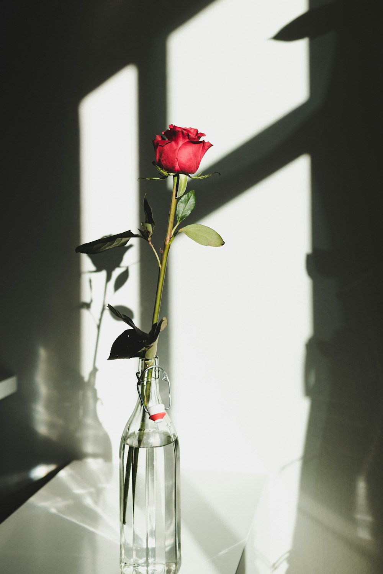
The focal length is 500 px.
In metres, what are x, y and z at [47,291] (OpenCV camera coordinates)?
(-0.36, 0.01, 1.24)

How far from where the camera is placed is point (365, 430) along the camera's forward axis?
1.08m

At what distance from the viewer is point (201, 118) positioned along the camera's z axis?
114 cm

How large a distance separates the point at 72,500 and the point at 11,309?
1.59 ft

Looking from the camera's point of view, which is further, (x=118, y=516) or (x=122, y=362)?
(x=122, y=362)

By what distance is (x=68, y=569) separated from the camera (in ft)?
2.71

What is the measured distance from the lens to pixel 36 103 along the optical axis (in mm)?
1230

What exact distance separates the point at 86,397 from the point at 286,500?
53 cm

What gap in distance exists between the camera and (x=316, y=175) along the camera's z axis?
1088 mm

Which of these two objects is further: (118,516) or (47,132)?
(47,132)

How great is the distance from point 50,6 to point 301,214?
78 cm

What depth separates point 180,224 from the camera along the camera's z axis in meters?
1.17

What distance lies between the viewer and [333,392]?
3.59ft

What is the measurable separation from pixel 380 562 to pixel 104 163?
1.09 metres

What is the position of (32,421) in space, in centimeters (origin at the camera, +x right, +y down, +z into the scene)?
(-40, 34, 127)

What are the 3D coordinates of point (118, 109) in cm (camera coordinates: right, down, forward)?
(-17, -42, 119)

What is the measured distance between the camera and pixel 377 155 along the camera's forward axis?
3.45 ft

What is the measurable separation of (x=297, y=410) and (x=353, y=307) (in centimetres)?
26

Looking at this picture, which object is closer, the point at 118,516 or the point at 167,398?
the point at 118,516

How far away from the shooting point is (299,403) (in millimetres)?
1117

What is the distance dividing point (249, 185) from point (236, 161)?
2.5 inches
